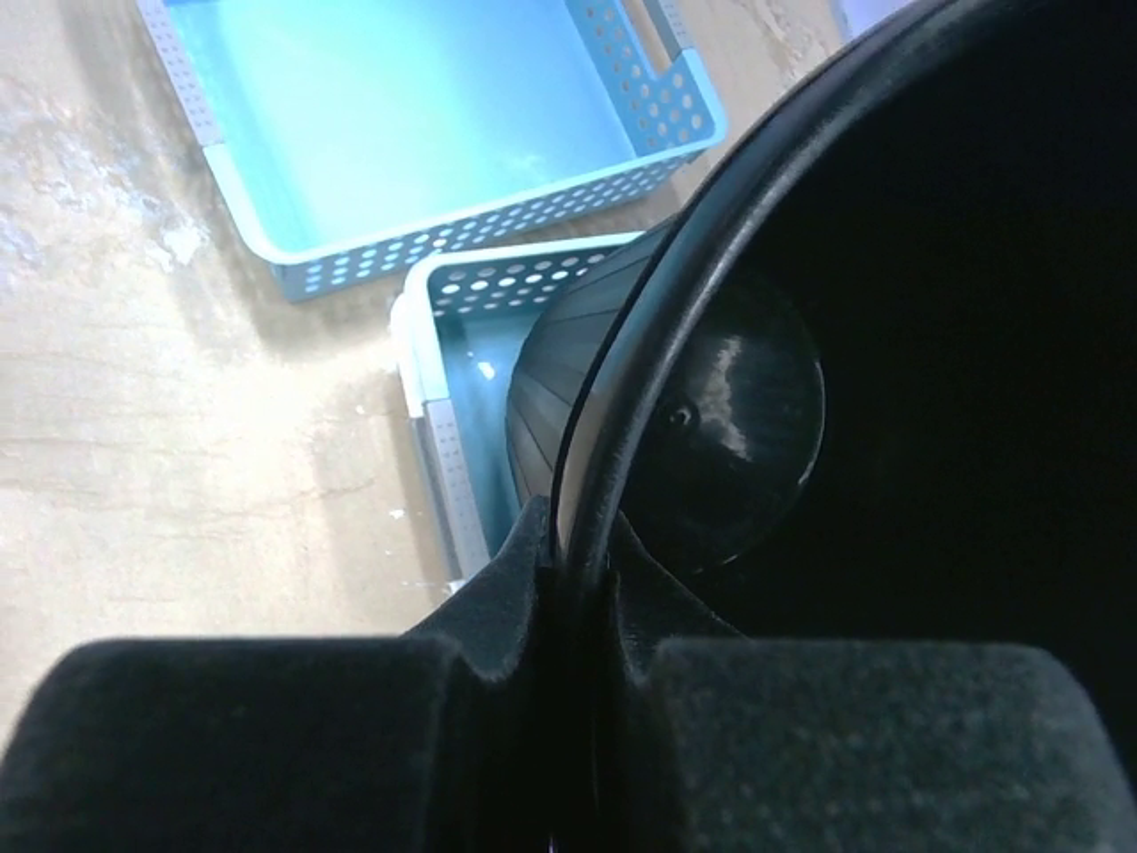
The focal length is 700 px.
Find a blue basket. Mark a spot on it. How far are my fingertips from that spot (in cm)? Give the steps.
Where the fingertips would meet: pixel (574, 510), depth ≈ 15.0 cm
Blue basket: pixel (381, 134), depth ≈ 43.9 cm
Forward = object depth - fingertip depth = 43.9 - 15.0 = 28.9 cm
Right of the fingertips ≈ -12.5 cm
Down from the fingertips ≈ -20.7 cm
Total distance = √(forward² + right² + down²) = √(28.9² + (-12.5)² + (-20.7)²) = 37.7 cm
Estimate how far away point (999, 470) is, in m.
0.20
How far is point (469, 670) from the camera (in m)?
0.04
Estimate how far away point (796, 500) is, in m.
0.23
